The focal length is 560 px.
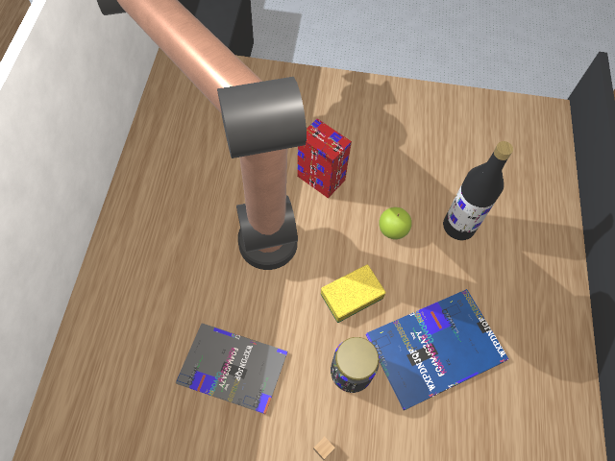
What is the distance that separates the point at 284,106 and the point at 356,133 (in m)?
0.646

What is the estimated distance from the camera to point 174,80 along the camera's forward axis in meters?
1.424

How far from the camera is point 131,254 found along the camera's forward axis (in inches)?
47.25

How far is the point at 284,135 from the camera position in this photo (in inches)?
29.75

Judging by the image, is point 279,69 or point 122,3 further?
point 279,69

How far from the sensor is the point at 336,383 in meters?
1.066

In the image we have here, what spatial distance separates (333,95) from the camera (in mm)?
1418

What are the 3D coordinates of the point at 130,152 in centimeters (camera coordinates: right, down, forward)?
(-41.6, -18.4, 132.0)

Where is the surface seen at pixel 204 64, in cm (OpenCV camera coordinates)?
(-14.9, -23.9, 80.6)

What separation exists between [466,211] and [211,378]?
60.9 centimetres

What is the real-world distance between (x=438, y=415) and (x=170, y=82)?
3.322 feet

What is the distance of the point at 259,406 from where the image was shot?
3.456 feet

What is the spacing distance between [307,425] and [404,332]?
0.873 feet

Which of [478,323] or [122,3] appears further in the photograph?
[478,323]

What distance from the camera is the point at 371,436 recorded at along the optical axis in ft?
3.424

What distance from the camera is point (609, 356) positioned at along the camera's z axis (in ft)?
3.520

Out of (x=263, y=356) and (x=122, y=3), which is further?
(x=263, y=356)
